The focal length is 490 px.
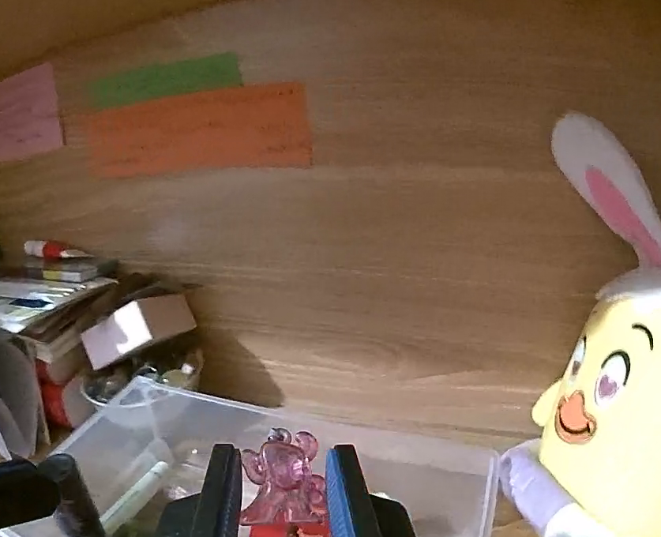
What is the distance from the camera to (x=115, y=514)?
27.0 centimetres

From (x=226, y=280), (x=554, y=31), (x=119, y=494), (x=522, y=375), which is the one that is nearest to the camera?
(x=554, y=31)

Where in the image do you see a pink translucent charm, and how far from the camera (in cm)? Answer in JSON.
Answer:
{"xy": [282, 476], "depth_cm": 11.7}

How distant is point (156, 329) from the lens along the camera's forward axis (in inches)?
14.41

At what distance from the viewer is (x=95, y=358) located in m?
0.37

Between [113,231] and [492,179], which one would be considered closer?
[492,179]

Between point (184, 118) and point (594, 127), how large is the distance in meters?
0.29

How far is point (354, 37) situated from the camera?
309 millimetres

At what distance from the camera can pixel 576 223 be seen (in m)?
0.31

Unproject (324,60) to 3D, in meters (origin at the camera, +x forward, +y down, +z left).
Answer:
(0.320, -0.146, 0.001)

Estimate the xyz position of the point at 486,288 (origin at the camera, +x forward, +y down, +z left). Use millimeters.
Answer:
(344, 12, -114)

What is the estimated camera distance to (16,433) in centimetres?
33.9

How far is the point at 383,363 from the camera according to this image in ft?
1.27

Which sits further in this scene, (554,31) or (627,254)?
(627,254)

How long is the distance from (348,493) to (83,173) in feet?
1.36

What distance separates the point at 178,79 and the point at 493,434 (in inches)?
15.13

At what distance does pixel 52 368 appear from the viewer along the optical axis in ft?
1.17

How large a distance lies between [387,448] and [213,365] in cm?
21.4
